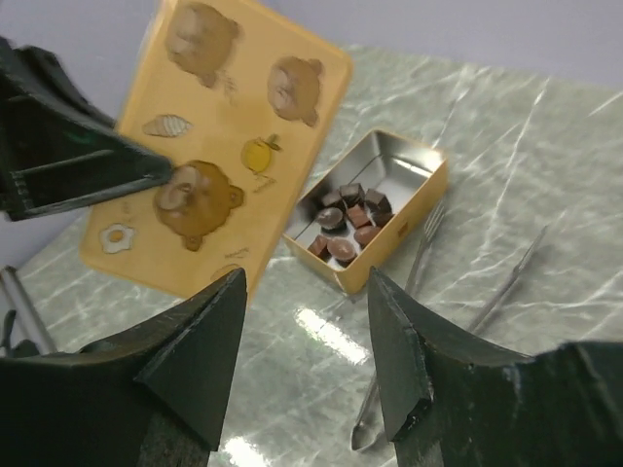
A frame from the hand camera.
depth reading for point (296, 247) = 433 mm
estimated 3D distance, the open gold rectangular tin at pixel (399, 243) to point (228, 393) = 341 mm
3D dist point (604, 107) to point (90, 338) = 719 mm
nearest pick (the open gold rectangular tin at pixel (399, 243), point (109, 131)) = Point (109, 131)
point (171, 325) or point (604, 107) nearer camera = Point (171, 325)
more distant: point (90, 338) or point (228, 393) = Point (90, 338)
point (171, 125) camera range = 226 mm
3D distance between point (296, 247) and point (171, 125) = 231 mm
